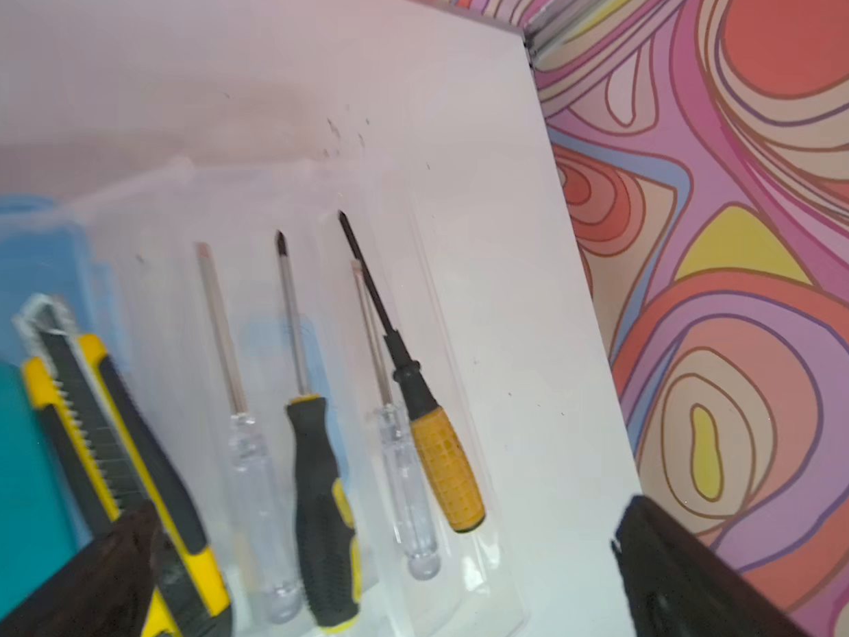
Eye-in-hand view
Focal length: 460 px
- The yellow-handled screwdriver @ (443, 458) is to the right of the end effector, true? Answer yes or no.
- yes
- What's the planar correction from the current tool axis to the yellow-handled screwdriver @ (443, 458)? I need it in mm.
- 30 mm to the right; 92 mm down
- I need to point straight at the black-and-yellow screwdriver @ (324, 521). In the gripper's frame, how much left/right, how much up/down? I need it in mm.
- 24 mm to the left; 81 mm down
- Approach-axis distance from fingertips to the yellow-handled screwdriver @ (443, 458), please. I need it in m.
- about 0.101 m
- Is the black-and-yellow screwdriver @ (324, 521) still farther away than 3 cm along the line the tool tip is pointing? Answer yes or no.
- yes
